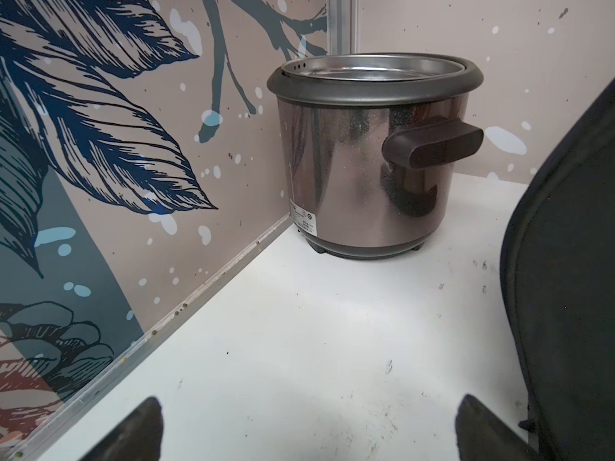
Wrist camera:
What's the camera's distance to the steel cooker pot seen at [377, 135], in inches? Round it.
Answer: 10 inches.
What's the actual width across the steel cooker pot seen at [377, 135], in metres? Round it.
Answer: 0.17 metres.
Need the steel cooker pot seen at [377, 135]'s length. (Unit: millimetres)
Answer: 235 millimetres.
